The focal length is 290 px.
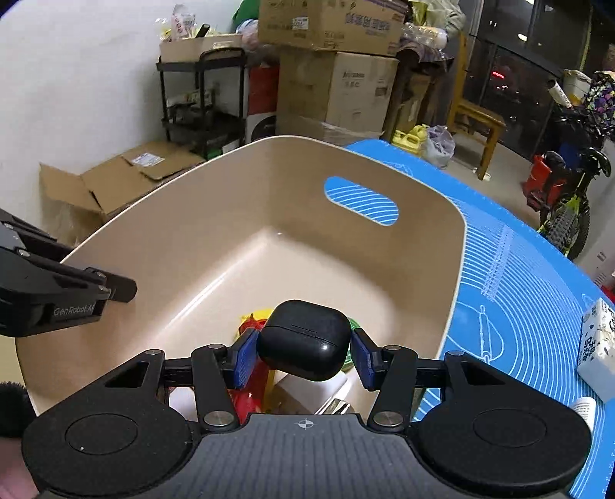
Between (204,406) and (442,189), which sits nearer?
(204,406)

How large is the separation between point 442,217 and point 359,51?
0.836 meters

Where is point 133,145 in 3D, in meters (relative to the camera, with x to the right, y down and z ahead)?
(-0.724, -0.524, 0.963)

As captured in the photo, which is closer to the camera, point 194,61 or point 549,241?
point 549,241

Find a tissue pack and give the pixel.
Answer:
(597, 349)

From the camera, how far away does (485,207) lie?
46.2 cm

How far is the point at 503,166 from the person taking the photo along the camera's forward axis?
189.4 centimetres

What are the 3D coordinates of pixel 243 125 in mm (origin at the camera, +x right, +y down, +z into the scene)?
(-238, -547, 967)

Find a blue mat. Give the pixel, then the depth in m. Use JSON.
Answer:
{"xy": [519, 276], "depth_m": 0.346}

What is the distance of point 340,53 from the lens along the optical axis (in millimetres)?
674

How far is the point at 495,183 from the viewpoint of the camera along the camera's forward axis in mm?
1613

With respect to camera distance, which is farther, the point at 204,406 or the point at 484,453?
the point at 204,406

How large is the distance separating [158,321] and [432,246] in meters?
0.254

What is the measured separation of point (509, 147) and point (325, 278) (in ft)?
10.408

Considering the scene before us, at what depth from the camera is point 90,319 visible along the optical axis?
140mm

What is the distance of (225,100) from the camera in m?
0.951

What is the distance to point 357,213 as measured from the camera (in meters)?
0.286

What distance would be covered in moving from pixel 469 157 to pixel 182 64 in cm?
203.1

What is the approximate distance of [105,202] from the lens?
27.56 inches
